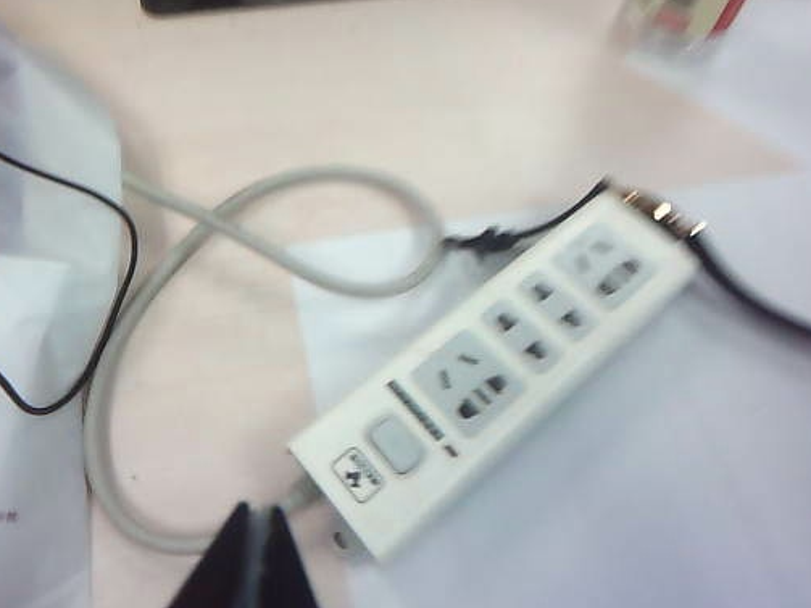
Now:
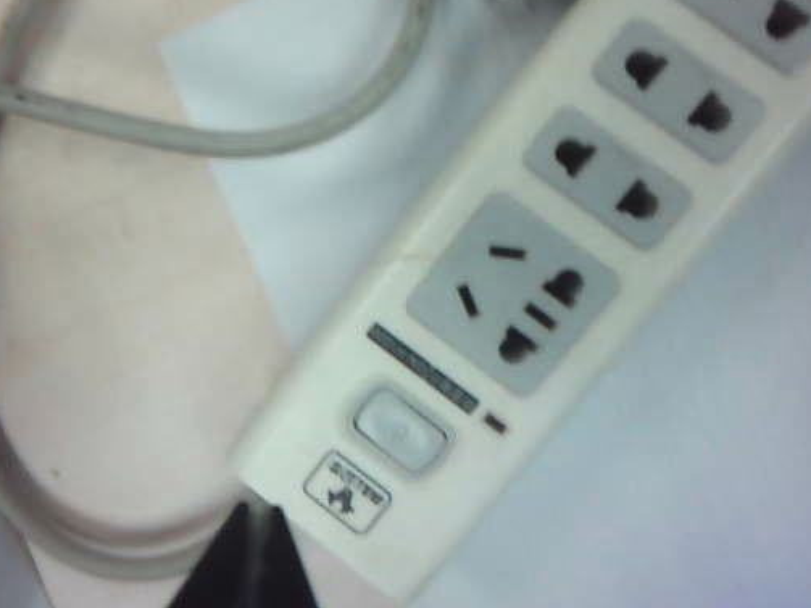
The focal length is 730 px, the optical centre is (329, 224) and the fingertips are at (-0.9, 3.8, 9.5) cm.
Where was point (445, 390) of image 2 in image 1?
[427, 424]
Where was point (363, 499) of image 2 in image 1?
[367, 480]
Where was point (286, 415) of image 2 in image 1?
[330, 420]
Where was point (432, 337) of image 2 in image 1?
[423, 394]
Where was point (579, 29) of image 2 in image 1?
[512, 269]
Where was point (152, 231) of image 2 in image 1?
[253, 338]
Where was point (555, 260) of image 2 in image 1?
[493, 368]
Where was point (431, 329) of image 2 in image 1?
[422, 390]
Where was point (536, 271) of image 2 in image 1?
[482, 372]
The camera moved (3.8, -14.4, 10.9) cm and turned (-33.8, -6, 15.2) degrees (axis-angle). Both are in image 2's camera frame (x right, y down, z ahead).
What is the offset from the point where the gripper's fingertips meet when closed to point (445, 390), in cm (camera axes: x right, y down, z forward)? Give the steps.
In image 1: (427, 424)
Lens distortion: small
Corrected for the turn = (427, 424) rotated by (33.8, 6, -15.2) degrees = (503, -62)
Disparity in y = -62 − 390 = -452 px
Pixels from centre = -62 − 224 = -286 px
Depth = (focal length × move down − pixels from centre × move ahead) / disparity = (730 × (-14.4) − (-286) × 10.9) / (-452) = (-10512 − (-3117.4)) / (-452) = -7394.6 / (-452) = 16.4 cm
Right of the camera = (x − centre x) × depth / focal length = (445 − 329) × 16.4 / 730 = 2.6 cm
Down from the camera = (y − centre y) × depth / focal length = (390 − 224) × 16.4 / 730 = 3.7 cm
From the fingertips = (right, down, depth) − fingertips = (2.6, 3.7, 16.4) − (-0.9, 3.8, 9.5) = (3.5, -0.1, 6.9) cm
Between the fingers? no
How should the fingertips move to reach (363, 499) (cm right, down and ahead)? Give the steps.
In image 1: (367, 480)
Lens distortion: small
Corrected for the turn = (367, 480) rotated by (33.8, 6, -15.2) degrees = (452, 11)
Disparity in y = 11 − 499 = -488 px
Pixels from centre = 11 − 224 = -213 px
Depth = (focal length × move down − pixels from centre × move ahead) / disparity = (730 × (-14.4) − (-213) × 10.9) / (-488) = (-10512 − (-2321.7)) / (-488) = -8190.3 / (-488) = 16.8 cm
Right of the camera = (x − centre x) × depth / focal length = (363 − 329) × 16.8 / 730 = 0.8 cm
Down from the camera = (y − centre y) × depth / focal length = (499 − 224) × 16.8 / 730 = 6.3 cm
From the fingertips = (right, down, depth) − fingertips = (0.8, 6.3, 16.8) − (-0.9, 3.8, 9.5) = (1.7, 2.5, 7.3) cm
Between the fingers? no
